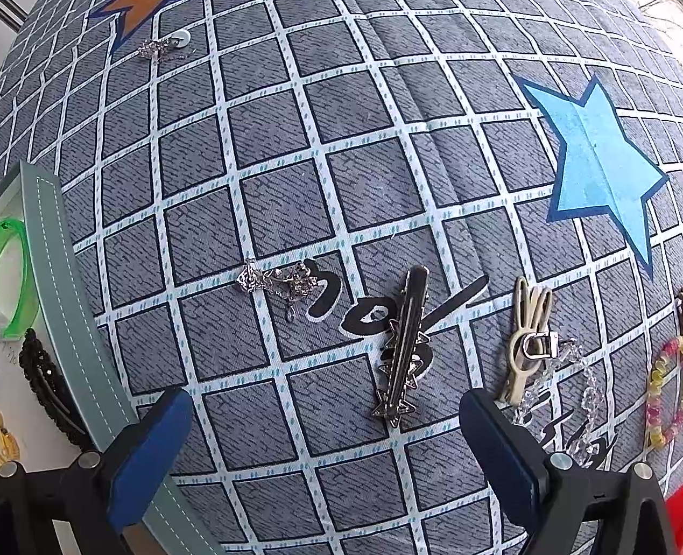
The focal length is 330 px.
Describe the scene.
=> A gripper with blue pads is above a grey checked cloth printed with stars and lettering. Hair clips, a silvery chain-like piece and beaded jewellery lie spread out on the cloth. On the left is a container with a grey-green rim holding a few more accessories.
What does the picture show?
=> It shows a gripper over hair clips and jewellery scattered on a checked cloth beside a container.
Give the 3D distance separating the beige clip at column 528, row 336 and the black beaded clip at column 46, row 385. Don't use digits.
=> twenty-five centimetres
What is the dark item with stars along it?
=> It is a hair clip.
